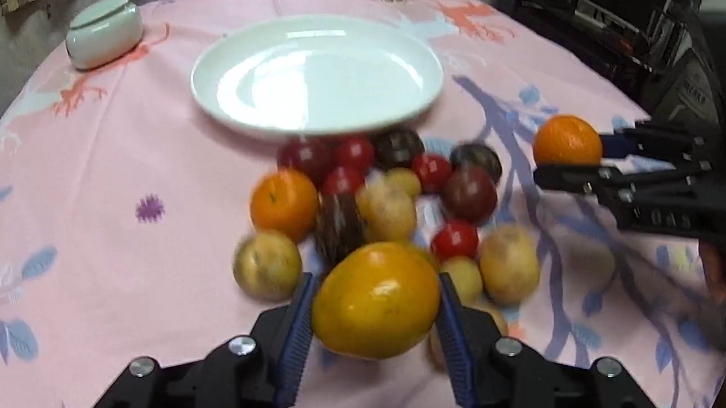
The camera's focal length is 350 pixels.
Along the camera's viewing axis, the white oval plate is 353 mm out.
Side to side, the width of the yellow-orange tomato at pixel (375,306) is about 39 mm.
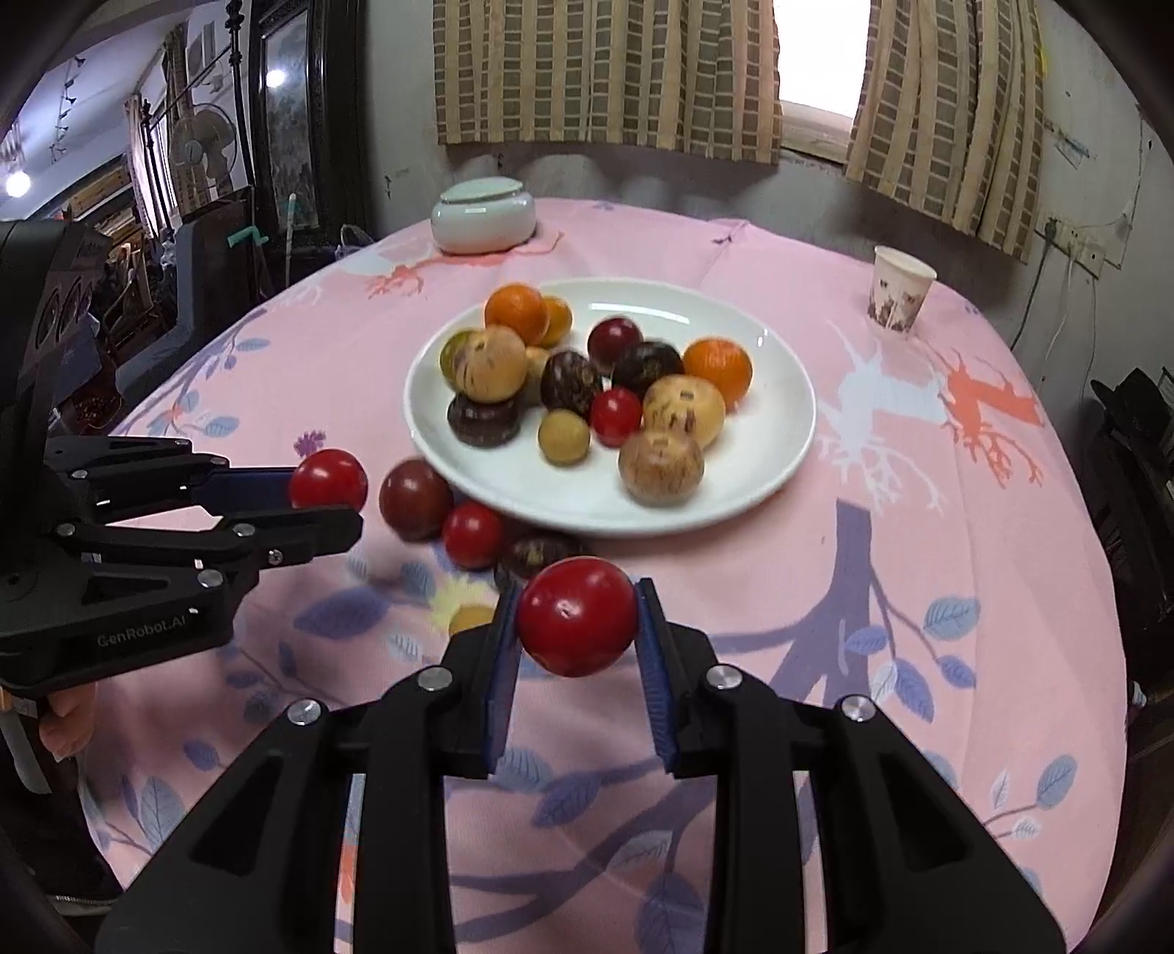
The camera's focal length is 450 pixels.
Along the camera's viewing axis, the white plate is 252 mm out.
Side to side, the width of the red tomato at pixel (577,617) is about 31 mm.
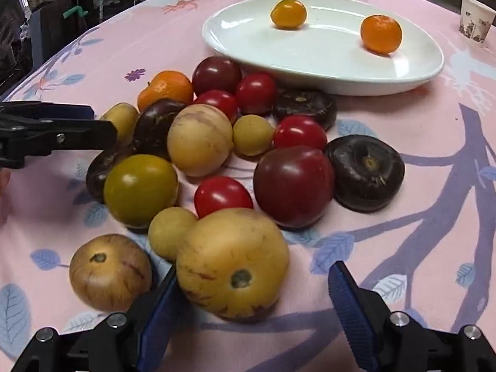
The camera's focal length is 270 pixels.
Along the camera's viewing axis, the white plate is 233 mm out.
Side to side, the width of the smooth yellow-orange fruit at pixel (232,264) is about 42 mm.
